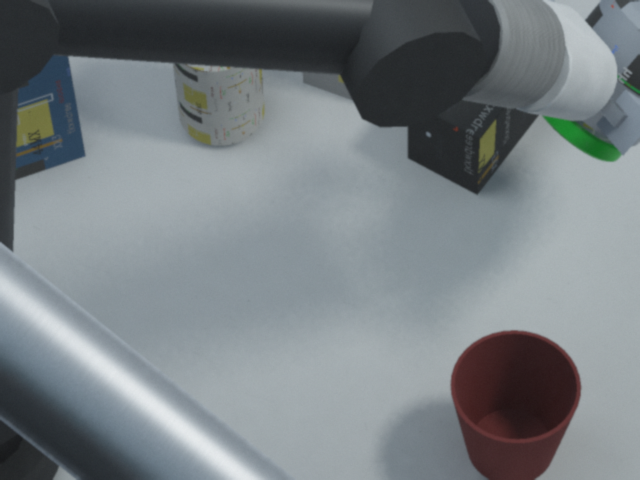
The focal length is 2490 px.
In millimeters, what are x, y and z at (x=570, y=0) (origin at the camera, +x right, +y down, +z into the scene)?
(204, -195, 2030)

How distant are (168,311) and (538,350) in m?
0.292

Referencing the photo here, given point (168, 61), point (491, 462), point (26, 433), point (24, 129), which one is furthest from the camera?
point (24, 129)

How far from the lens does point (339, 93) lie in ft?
6.489

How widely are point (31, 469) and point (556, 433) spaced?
0.371 m

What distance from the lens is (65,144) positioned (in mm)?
1931

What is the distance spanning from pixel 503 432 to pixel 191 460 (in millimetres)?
556

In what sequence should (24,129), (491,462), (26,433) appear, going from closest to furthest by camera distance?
(26,433) → (491,462) → (24,129)

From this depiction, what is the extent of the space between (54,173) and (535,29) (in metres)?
0.511

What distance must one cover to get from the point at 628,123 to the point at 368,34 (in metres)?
0.255

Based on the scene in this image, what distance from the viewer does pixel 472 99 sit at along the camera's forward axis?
1.579 m

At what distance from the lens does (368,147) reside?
1953mm

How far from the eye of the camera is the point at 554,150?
1947 millimetres

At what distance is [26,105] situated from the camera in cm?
187.4

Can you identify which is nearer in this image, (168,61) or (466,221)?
(168,61)

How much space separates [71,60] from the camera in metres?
2.007

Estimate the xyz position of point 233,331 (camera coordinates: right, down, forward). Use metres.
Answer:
(-0.065, 0.068, 1.862)

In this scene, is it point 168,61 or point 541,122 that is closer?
point 168,61

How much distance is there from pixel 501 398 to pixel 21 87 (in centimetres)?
42.4

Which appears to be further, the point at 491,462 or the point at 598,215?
the point at 598,215

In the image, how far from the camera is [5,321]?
1.270 m

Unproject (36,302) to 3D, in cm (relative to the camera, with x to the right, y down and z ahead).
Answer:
(-14.6, 3.2, 128.1)

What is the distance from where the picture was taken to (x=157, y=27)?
1422 millimetres
